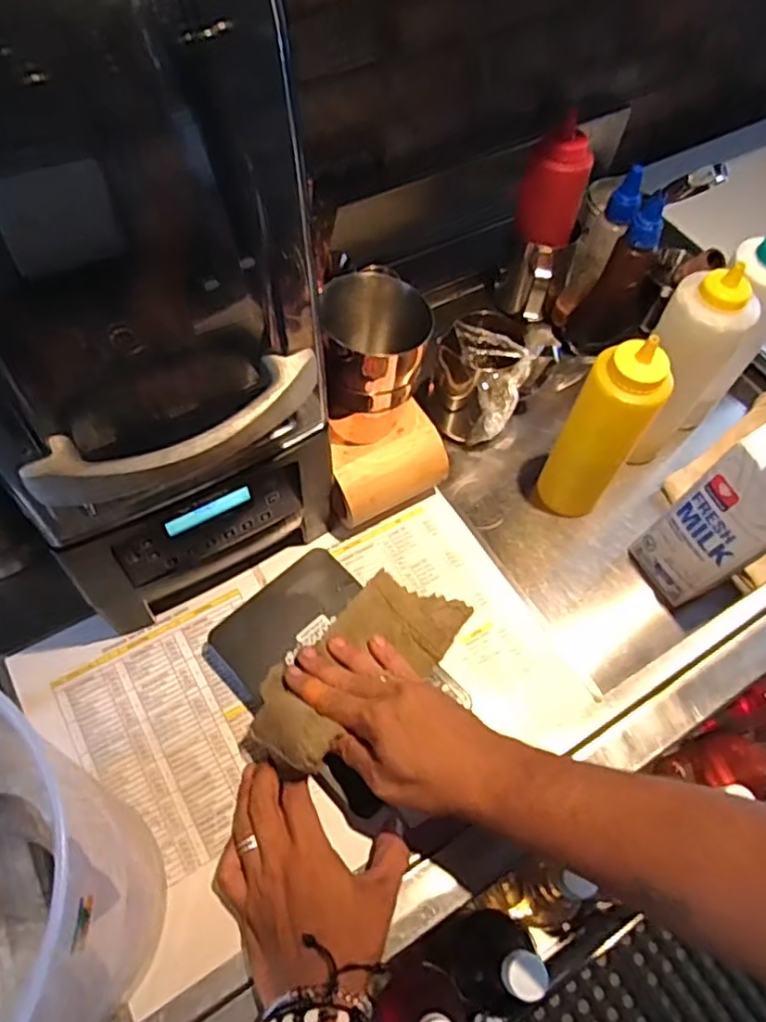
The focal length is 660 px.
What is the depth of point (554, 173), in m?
0.666
